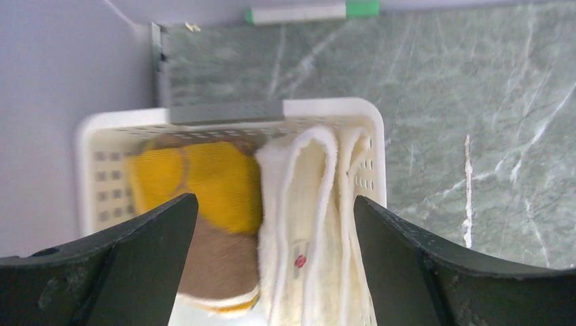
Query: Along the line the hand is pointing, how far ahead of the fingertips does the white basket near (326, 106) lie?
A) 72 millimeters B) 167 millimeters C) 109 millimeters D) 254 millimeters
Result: A
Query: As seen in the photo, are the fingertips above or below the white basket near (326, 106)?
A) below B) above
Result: A
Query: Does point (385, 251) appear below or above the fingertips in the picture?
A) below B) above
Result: A
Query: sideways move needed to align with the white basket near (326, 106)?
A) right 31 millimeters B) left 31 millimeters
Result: A
